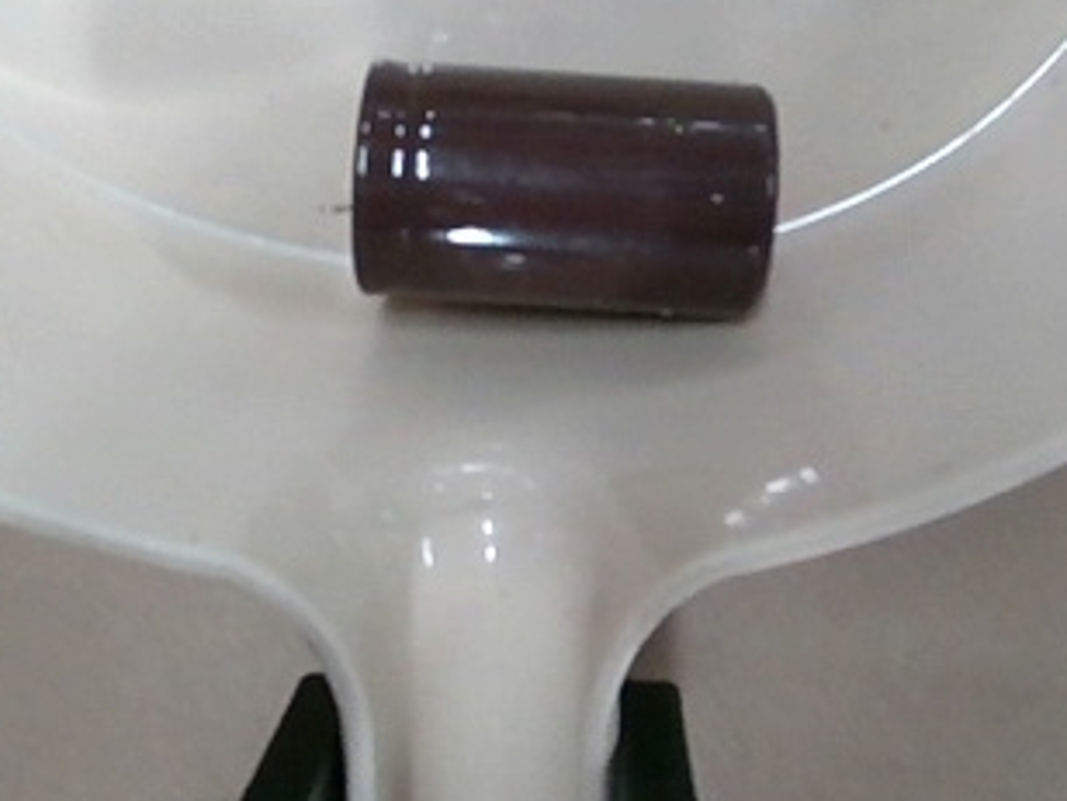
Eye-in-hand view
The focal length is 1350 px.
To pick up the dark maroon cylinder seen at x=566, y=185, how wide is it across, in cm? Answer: Best guess: 2.8 cm.
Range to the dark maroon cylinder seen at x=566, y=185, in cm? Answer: About 15.8 cm.
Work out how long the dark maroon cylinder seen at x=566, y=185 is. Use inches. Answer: Probably 2.0 in.
